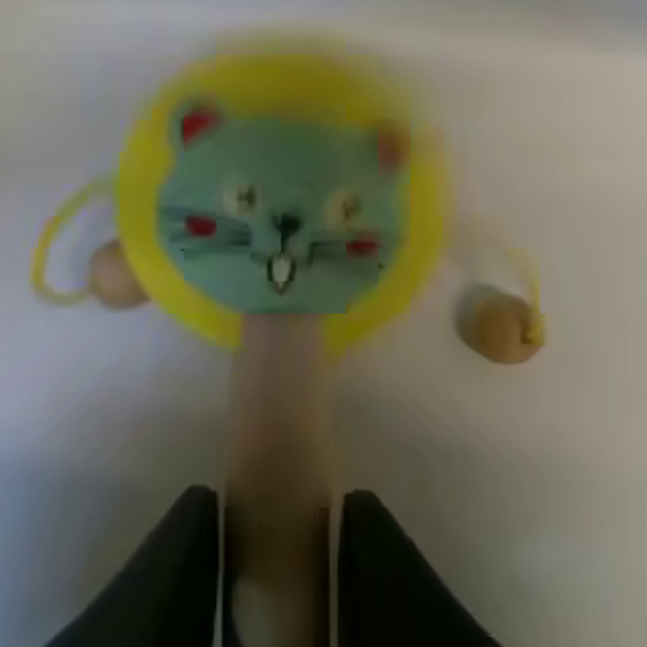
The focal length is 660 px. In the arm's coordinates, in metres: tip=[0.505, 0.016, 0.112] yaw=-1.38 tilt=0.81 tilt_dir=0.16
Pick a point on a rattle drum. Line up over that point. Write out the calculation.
Rattle drum: pixel (282, 229)
Spot straight below the gripper: (279, 498)
Gap right in the image ≈ -0.001 m
Gap up in the image ≈ 0.039 m
Image right, in the arm's axes = (cos(yaw), sin(yaw)) = (cos(-1.38), sin(-1.38)) = (0.190, -0.982)
Image up, in the arm's axes = (-sin(yaw), cos(yaw)) = (0.982, 0.190)
Move = gap right × image right + gap up × image up = -0.001 × (0.190, -0.982) + 0.039 × (0.982, 0.190) = (0.038, 0.008) m
New position = tip + move = (0.505, 0.016) + (0.038, 0.008) = (0.543, 0.024) m
Length of the move = √(0.038² + 0.008²) = 0.039 m
Lined up before moving (within 0.02 m)? 0.039 ≥ 0.02, so no
